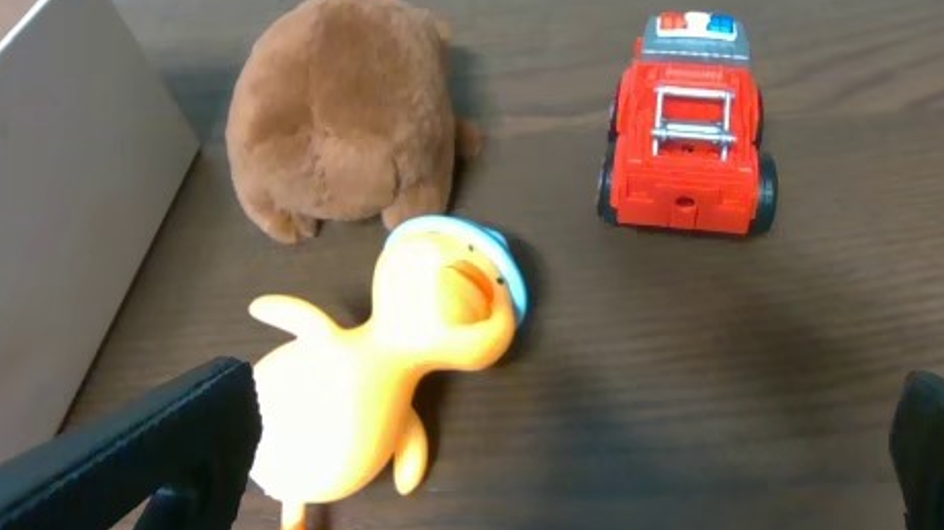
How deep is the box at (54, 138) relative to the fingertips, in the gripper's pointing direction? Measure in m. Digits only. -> 0.141
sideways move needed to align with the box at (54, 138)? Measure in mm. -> left: 179
